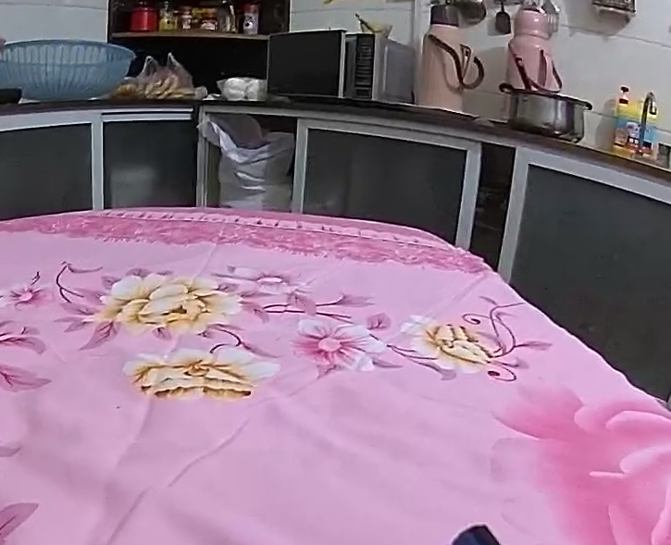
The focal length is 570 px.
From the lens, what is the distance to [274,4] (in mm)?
2391

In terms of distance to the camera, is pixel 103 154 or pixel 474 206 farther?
pixel 103 154

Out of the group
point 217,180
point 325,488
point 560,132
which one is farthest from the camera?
point 217,180

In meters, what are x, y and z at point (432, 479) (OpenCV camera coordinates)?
(0.054, 0.106, 0.284)

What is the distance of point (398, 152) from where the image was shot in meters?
1.67

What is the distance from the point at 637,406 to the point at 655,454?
0.09m

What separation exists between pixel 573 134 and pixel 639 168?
0.25 m

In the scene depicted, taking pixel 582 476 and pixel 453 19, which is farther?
pixel 453 19

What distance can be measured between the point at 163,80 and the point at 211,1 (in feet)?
2.31

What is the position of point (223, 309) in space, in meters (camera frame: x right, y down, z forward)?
(-0.099, 0.032, 0.496)

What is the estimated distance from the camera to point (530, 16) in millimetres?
1733

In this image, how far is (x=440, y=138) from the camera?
158.7cm

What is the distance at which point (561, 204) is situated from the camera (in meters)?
1.42

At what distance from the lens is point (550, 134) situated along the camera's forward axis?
148.1 centimetres

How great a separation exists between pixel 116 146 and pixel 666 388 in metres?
1.81

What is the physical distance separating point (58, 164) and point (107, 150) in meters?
0.20

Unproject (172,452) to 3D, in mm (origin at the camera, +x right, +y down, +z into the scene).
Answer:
(-82, 91, 270)

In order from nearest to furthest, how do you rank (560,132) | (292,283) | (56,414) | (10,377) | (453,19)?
(56,414)
(10,377)
(292,283)
(560,132)
(453,19)

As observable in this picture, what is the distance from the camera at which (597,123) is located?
5.989 ft

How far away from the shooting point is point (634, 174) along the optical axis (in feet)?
4.25

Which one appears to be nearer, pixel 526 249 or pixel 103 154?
pixel 526 249

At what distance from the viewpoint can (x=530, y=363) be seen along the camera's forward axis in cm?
47.4

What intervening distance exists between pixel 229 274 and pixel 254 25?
7.094 feet
